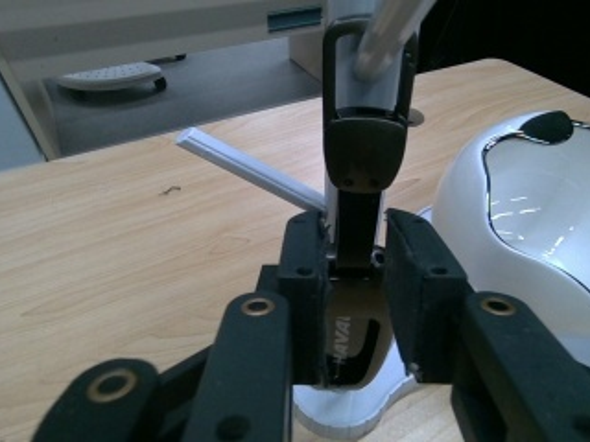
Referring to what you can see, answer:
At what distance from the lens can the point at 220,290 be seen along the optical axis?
28.3cm

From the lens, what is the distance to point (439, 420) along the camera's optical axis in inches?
8.52

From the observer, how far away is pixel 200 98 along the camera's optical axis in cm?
180.2

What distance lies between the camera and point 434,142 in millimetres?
425

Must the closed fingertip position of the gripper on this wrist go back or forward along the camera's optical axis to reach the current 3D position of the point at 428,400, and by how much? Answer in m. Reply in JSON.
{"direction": "forward", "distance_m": 0.112}

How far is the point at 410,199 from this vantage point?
0.35m

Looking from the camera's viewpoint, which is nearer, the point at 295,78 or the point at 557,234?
the point at 557,234

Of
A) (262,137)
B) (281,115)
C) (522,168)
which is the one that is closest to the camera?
(522,168)

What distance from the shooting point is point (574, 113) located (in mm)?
471

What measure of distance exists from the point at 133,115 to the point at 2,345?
1.62 meters

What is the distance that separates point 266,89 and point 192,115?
0.38 m

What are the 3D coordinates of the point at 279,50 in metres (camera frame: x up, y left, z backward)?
(0.951, 0.085, -2.232)

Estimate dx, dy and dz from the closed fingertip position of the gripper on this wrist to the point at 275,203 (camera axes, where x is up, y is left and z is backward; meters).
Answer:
(0.023, 0.031, -0.238)

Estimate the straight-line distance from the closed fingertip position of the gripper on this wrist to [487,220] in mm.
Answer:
113

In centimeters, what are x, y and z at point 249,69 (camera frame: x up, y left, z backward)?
(77.1, 22.7, -203.7)

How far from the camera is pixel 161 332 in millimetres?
260

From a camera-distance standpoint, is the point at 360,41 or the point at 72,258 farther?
the point at 72,258

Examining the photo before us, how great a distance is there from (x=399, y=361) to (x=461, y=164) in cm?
11.9

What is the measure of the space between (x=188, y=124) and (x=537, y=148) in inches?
61.07

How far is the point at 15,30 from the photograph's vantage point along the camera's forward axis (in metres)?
1.12

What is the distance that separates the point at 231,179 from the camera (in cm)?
37.6

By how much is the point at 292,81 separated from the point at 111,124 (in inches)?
32.72

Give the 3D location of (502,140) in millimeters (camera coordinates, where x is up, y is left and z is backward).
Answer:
(45, -115, -216)

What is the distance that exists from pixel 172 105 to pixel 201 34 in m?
0.46

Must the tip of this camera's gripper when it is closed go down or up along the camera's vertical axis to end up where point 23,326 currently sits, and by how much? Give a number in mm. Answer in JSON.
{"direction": "down", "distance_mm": 61}

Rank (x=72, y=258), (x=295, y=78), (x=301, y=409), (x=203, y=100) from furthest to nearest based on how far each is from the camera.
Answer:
(x=295, y=78) → (x=203, y=100) → (x=72, y=258) → (x=301, y=409)

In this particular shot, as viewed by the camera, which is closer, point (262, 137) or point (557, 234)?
point (557, 234)
